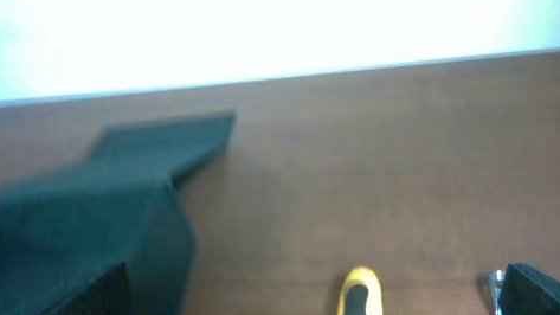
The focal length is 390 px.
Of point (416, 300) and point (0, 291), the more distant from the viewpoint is point (0, 291).
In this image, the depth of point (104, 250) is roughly 0.39 m.
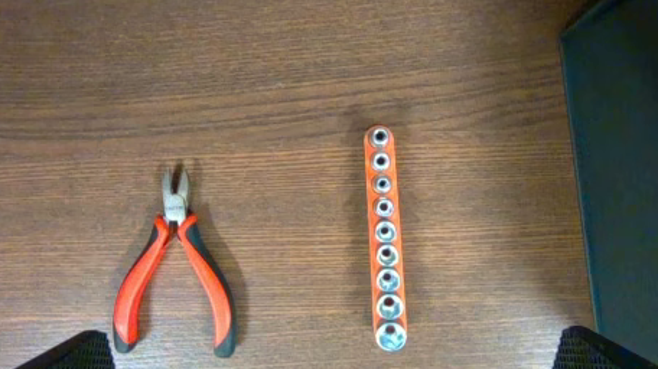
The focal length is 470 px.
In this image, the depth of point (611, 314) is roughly 0.24 m.
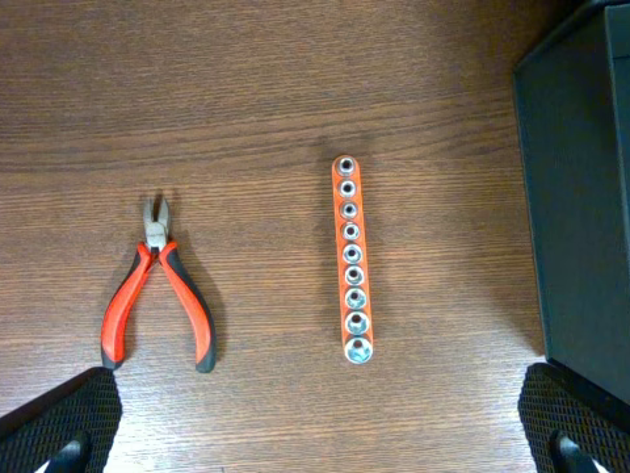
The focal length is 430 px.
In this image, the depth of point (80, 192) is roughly 0.27 m.
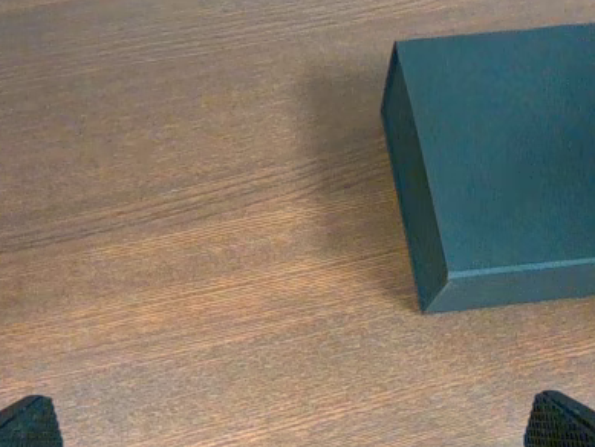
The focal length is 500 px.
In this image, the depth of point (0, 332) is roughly 0.36 m.
